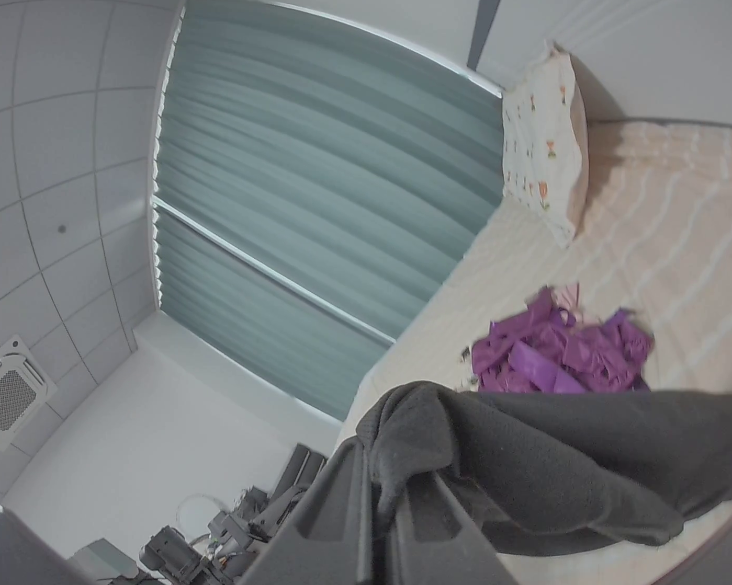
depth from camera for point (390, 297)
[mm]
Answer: The camera is 1958 millimeters from point (390, 297).
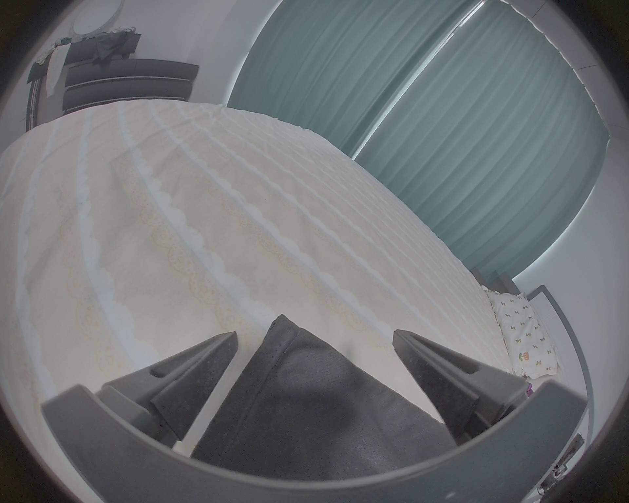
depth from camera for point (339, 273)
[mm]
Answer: The camera is 191 millimeters from point (339, 273).
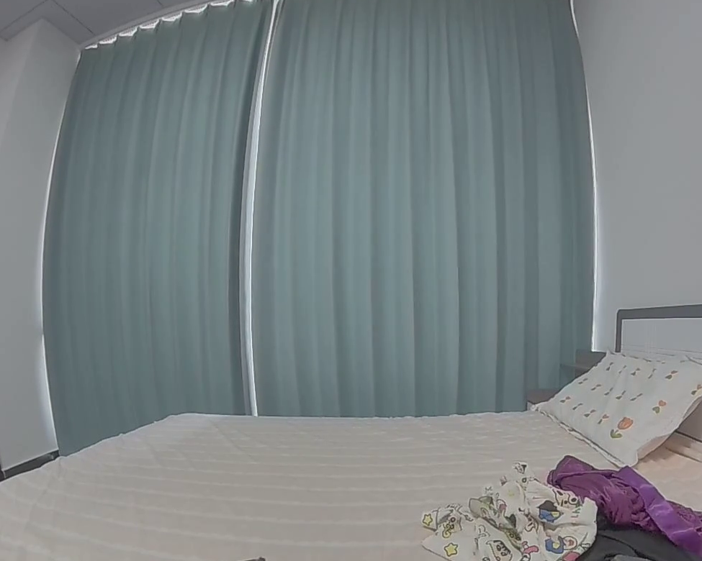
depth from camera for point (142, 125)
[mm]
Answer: The camera is 2252 millimeters from point (142, 125).
